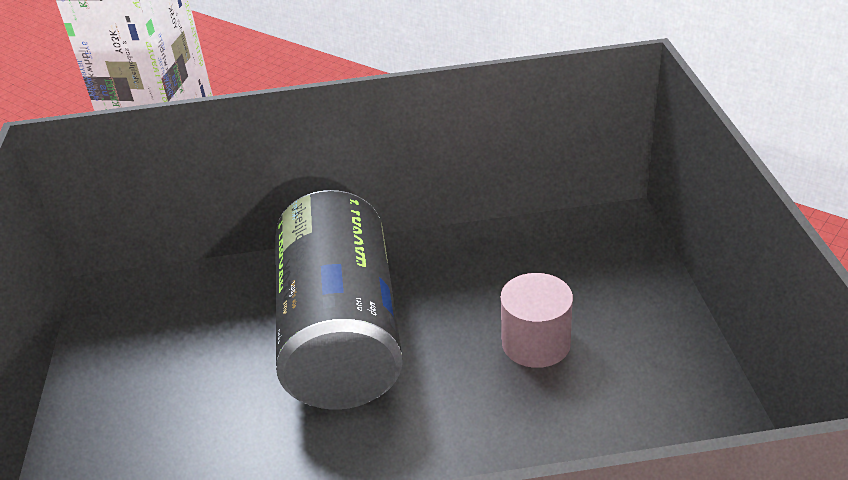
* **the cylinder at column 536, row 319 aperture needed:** 0.038 metres
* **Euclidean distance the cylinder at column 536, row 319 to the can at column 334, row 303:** 0.109 metres
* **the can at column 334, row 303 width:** 0.063 metres
